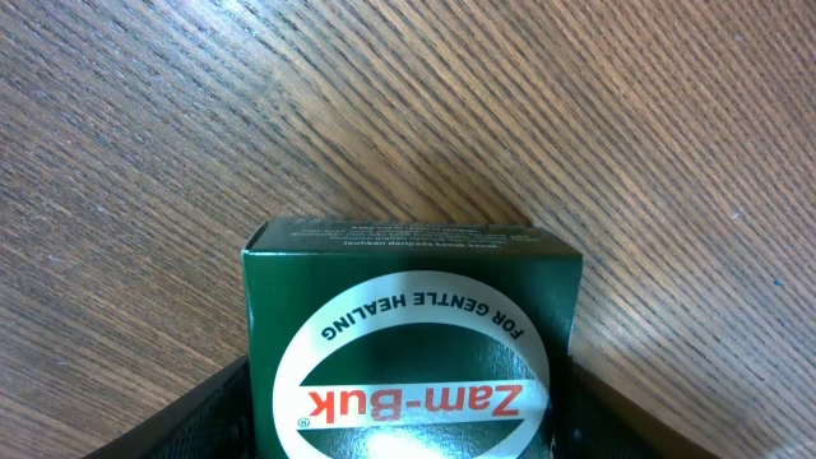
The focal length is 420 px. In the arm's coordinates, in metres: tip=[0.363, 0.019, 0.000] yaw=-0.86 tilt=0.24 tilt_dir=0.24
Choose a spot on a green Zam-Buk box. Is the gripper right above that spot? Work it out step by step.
Green Zam-Buk box: at (409, 313)
Where the gripper would land: (406, 376)
Gap right in the picture ≈ -0.001 m
Gap up in the picture ≈ 0.023 m
Picture right, in the arm's axes = (cos(yaw), sin(yaw)) = (cos(-0.86), sin(-0.86)) = (0.652, -0.758)
Picture up, in the arm's axes = (-sin(yaw), cos(yaw)) = (0.758, 0.652)
Move = gap right * picture right + gap up * picture up = -0.001 * (0.652, -0.758) + 0.023 * (0.758, 0.652) = (0.017, 0.016) m
Goal = tip + move = (0.363, 0.019) + (0.017, 0.016) = (0.380, 0.035) m
Distance to move = sqrt(0.017^2 + 0.016^2) = 0.023 m
Lined up (within 0.02 m)? 0.023 >= 0.02, so no
